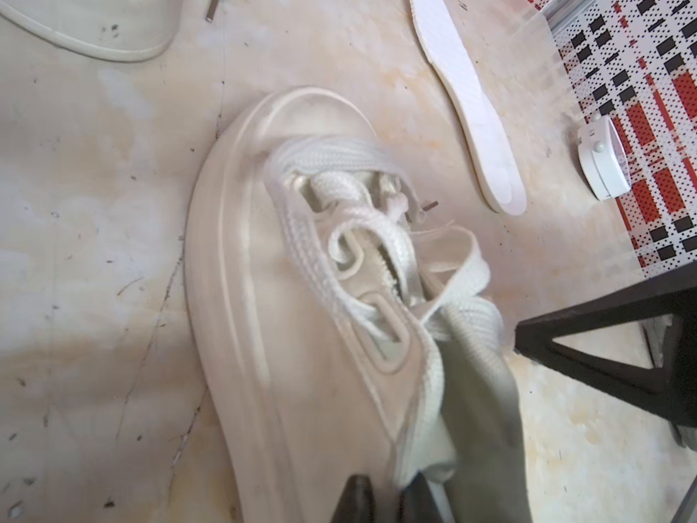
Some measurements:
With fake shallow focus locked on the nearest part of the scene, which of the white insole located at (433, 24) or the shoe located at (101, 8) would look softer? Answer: The white insole.
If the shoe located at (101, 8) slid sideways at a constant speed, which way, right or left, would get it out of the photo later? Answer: Right.
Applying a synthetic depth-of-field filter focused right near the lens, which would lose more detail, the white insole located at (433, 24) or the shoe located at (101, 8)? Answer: The white insole.
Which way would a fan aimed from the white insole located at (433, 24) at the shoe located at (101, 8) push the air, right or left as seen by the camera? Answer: Left.
